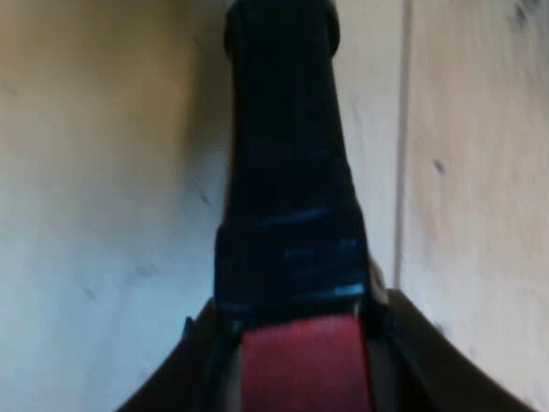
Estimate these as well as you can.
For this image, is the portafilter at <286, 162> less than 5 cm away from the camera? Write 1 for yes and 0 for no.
0
